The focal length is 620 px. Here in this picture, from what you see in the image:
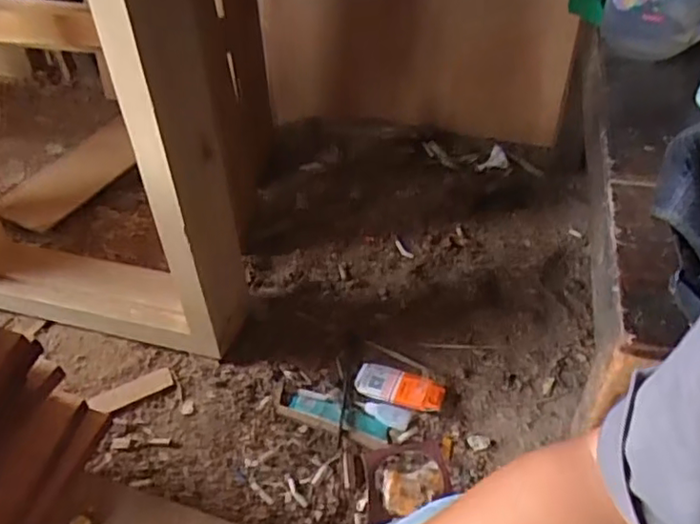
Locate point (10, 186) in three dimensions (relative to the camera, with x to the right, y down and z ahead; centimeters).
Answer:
(-66.0, -14.8, 120.8)

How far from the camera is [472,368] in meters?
0.926

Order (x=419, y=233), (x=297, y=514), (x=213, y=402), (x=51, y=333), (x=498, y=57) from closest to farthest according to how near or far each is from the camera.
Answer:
(x=297, y=514) < (x=213, y=402) < (x=51, y=333) < (x=419, y=233) < (x=498, y=57)

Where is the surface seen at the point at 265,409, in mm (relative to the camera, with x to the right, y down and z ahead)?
(-118, 205, 887)

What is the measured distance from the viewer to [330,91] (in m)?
1.288

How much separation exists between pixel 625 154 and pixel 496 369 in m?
0.373

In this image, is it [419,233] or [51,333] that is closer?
[51,333]

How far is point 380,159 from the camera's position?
1.253 meters

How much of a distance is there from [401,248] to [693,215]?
0.584 meters

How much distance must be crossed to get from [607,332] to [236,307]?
1.809 ft

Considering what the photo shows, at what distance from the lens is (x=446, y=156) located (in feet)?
4.016

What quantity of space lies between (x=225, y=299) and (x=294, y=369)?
0.469 feet

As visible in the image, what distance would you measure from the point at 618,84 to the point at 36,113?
125.7 centimetres

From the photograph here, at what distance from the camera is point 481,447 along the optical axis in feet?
2.777

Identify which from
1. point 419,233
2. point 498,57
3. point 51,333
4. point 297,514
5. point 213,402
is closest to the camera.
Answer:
point 297,514

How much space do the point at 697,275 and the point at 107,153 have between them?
1.097 meters

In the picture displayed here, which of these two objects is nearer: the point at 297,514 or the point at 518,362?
the point at 297,514

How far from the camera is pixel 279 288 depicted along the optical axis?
101.6 centimetres

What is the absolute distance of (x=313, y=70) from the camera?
47.34 inches

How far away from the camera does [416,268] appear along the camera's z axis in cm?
105.5

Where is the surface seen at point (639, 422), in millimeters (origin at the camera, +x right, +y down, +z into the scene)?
(166, 92, 361)

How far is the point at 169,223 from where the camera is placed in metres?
0.762
